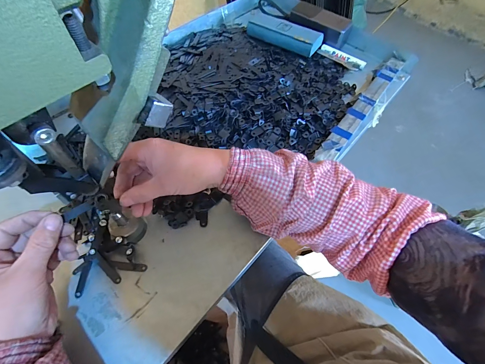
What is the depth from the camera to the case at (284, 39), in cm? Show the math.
Edges: (248, 22), (320, 47)
Physical size across the view ≈ 16.2 cm
Size in pixels = √((320 − 248)² + (47 − 22)²) = 76 px
Focal length ≈ 260 px
Depth = focal length × physical size ÷ size in pixels = 260 × 16.2 ÷ 76 = 55.4 cm
